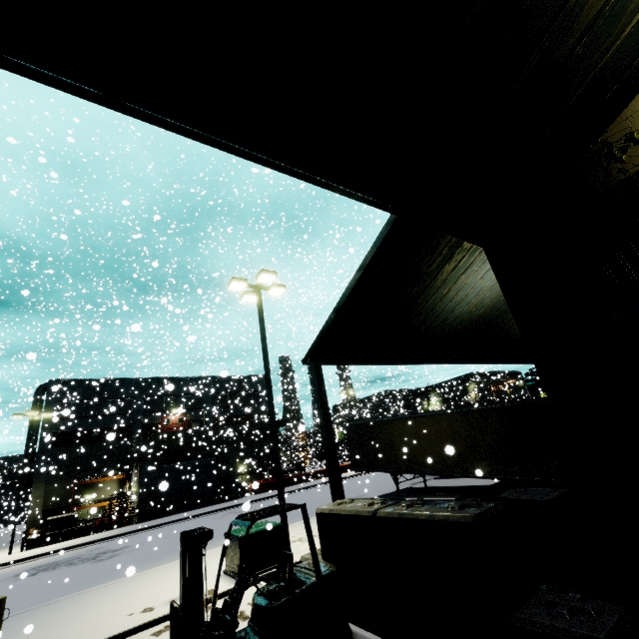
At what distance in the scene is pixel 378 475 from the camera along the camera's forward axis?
3195 centimetres

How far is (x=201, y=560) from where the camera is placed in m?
4.62

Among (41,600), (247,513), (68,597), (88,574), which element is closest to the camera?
(247,513)

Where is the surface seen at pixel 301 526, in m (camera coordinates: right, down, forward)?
(-0.81, 9.12, 14.07)

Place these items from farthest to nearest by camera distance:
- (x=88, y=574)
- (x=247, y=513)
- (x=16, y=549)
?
(x=16, y=549) > (x=88, y=574) > (x=247, y=513)

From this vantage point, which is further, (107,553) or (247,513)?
(107,553)

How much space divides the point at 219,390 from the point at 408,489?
1237 inches

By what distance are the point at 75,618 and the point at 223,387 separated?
120 ft

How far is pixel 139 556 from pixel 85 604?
24.5 feet

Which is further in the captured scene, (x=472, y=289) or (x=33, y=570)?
(x=33, y=570)

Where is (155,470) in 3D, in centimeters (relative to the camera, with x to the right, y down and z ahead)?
(-1512, 1393, 2942)

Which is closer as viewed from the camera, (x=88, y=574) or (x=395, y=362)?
(x=395, y=362)

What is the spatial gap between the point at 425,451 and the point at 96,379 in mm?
37265

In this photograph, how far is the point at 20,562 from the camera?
19.9 meters

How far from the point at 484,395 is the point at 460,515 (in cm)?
8656

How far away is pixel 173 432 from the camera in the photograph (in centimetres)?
3572

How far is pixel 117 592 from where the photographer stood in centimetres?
972

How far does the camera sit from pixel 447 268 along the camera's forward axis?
8.71 meters

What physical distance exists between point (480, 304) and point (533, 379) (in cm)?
5475

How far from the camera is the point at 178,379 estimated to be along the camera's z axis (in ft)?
136

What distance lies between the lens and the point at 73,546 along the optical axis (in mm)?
21438

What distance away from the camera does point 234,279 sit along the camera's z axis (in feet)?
42.0

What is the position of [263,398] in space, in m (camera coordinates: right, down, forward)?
(-8.18, 11.51, 46.34)
